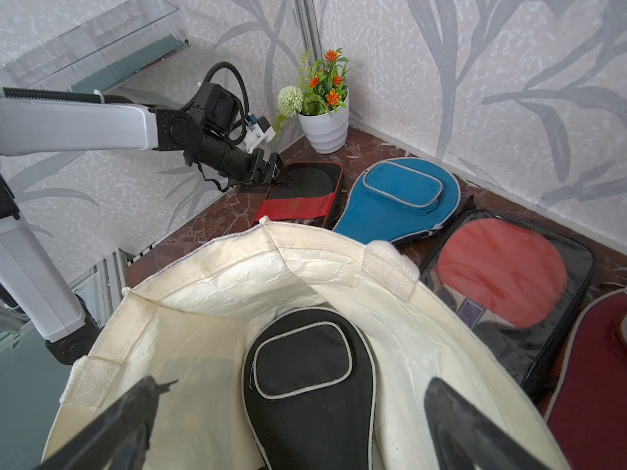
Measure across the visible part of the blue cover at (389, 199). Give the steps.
Physical span ≈ 18.6 cm
Edges: (354, 184), (443, 224)
Apparent span = √((443 − 354)² + (224 − 184)²) = 98 px
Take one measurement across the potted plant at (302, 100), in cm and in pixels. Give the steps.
Physical span ≈ 16.1 cm
Edges: (277, 100), (348, 101)
Apparent span = √((348 − 277)² + (101 − 100)²) = 71 px
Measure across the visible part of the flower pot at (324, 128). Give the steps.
Physical span ≈ 10.5 cm
Edges: (307, 136), (348, 120)
Apparent span = √((348 − 307)² + (136 − 120)²) = 44 px
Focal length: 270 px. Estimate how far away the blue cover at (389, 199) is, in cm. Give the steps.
Distance = focal length × physical span ÷ apparent span = 270 × 18.6 ÷ 98 = 51.2 cm
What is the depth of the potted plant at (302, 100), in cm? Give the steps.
Distance = focal length × physical span ÷ apparent span = 270 × 16.1 ÷ 71 = 61.2 cm
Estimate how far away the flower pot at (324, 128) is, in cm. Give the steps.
Distance = focal length × physical span ÷ apparent span = 270 × 10.5 ÷ 44 = 64.4 cm
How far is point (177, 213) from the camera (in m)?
0.775
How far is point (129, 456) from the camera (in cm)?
8.1
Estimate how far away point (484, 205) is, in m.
0.482
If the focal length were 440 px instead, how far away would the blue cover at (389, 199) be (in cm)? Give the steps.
Distance = focal length × physical span ÷ apparent span = 440 × 18.6 ÷ 98 = 83.5 cm
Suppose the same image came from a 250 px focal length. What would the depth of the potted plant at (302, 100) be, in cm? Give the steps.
Distance = focal length × physical span ÷ apparent span = 250 × 16.1 ÷ 71 = 56.7 cm
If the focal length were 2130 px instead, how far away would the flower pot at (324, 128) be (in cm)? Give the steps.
Distance = focal length × physical span ÷ apparent span = 2130 × 10.5 ÷ 44 = 508.3 cm
